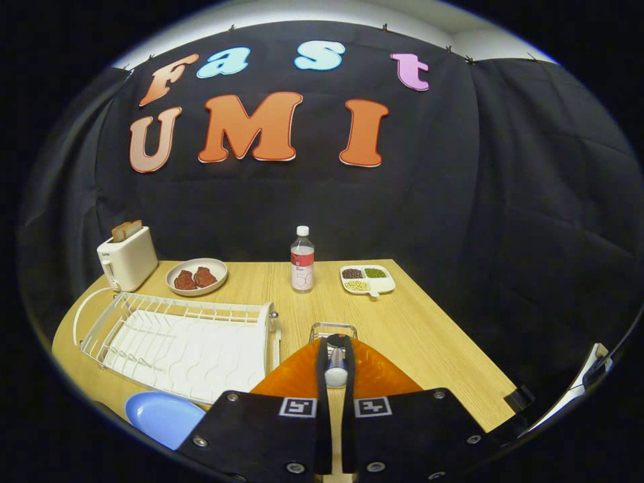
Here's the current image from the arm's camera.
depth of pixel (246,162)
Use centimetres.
66.4 cm
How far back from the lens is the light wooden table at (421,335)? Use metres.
0.394 m
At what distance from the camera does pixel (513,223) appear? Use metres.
0.553 m
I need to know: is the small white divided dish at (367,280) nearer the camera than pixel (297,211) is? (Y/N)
Y
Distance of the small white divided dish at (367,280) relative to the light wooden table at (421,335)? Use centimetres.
25.4 cm
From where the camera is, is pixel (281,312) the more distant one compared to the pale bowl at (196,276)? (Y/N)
N
